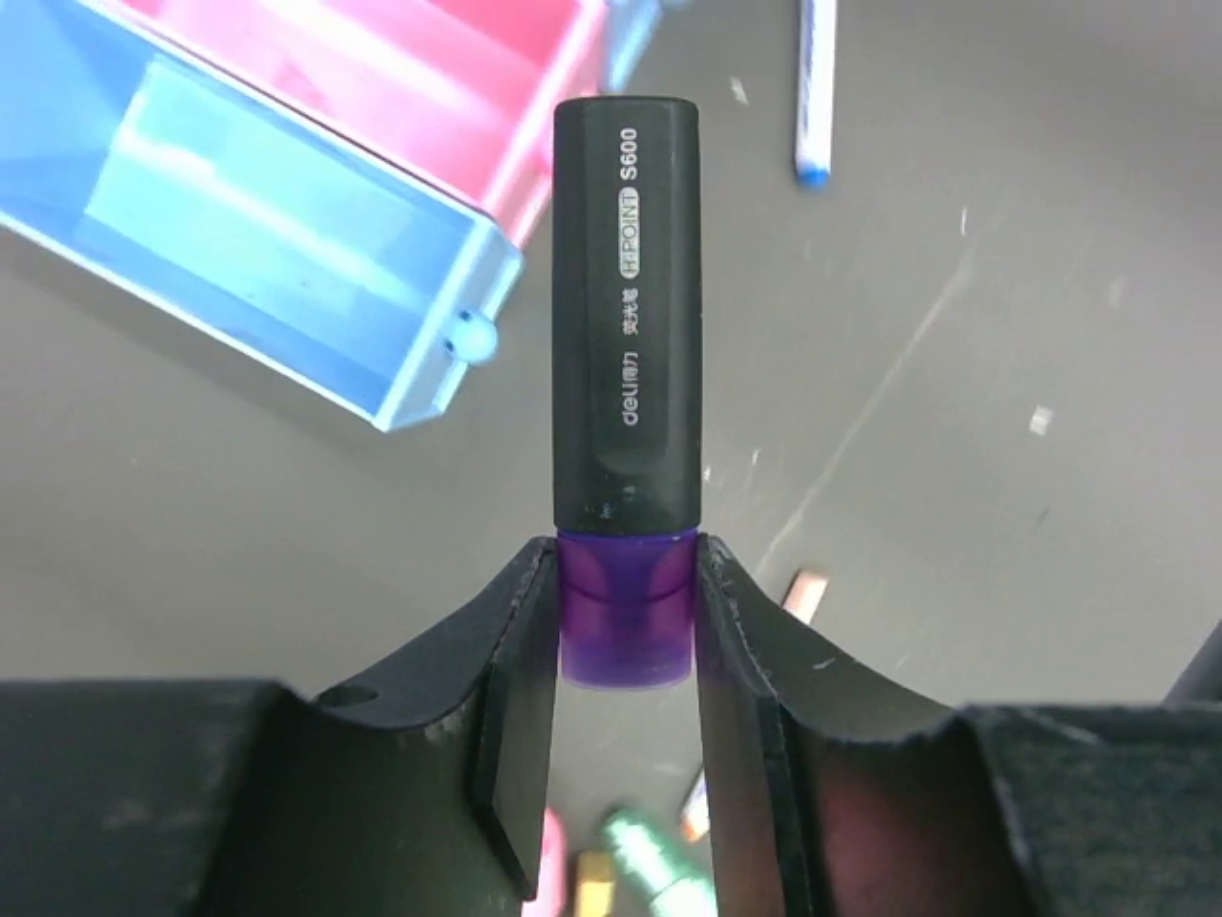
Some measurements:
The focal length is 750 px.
The true width of the purple-black highlighter @ (625, 195) is 1.0 in.
In real life, the purple-black highlighter @ (625, 195) is about 4.0 in long.
distance from the end light blue box @ (176, 182) to the purple-black highlighter @ (625, 195) is roughly 10.2 in
From the lens, the purple-black highlighter @ (625, 195) is about 4.7 in away.
